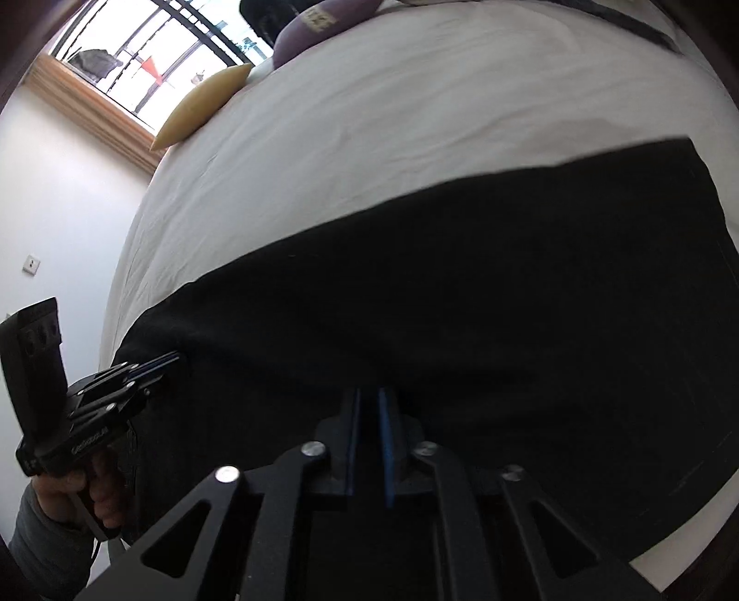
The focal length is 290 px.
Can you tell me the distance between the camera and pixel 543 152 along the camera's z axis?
139 mm

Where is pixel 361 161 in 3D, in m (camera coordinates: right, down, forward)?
(-0.007, -0.128, 0.204)

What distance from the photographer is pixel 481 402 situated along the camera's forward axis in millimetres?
110

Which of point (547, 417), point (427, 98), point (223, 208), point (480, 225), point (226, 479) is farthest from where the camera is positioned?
point (223, 208)

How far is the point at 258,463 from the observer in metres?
0.141

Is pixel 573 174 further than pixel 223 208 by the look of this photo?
No

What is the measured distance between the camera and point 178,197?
0.398m

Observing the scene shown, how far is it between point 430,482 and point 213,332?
181 millimetres

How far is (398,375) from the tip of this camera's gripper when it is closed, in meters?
0.017

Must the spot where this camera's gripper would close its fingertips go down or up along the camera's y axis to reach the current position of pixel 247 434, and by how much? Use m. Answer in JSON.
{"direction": "down", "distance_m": 0.032}

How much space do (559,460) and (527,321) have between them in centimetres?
6.3

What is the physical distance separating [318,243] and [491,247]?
10.3 centimetres

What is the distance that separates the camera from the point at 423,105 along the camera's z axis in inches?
7.91

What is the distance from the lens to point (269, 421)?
14.7cm

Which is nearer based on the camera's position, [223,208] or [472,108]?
[472,108]

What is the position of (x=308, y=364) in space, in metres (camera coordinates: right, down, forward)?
(-0.032, 0.023, 0.147)

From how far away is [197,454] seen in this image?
0.162 meters

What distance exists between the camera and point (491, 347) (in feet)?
0.374

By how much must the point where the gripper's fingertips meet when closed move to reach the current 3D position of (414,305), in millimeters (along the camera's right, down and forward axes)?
(20, -43, 5)

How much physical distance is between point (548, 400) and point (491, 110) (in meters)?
0.217

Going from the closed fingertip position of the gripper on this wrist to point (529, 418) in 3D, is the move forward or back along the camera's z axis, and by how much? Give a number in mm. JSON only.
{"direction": "back", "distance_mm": 30}

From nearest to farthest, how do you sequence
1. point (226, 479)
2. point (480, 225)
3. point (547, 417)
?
point (226, 479) → point (547, 417) → point (480, 225)

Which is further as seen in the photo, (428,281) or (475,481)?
(428,281)

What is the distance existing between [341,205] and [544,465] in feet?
0.663

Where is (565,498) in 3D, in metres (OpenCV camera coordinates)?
(0.083, 0.076, 0.081)

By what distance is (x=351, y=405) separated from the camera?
0.111 metres

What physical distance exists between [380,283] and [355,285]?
14mm
